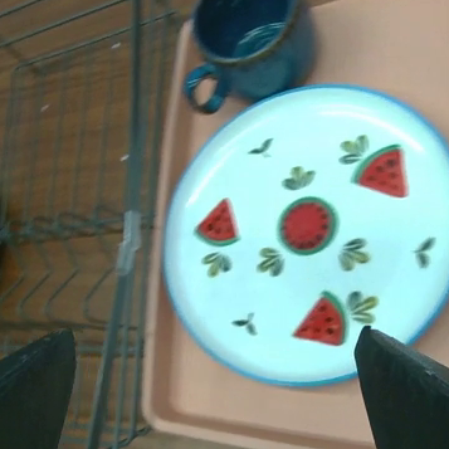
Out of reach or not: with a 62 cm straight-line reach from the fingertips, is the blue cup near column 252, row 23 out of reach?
No.
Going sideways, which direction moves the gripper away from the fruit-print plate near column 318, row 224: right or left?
left
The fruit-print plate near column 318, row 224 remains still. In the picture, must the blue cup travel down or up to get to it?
down
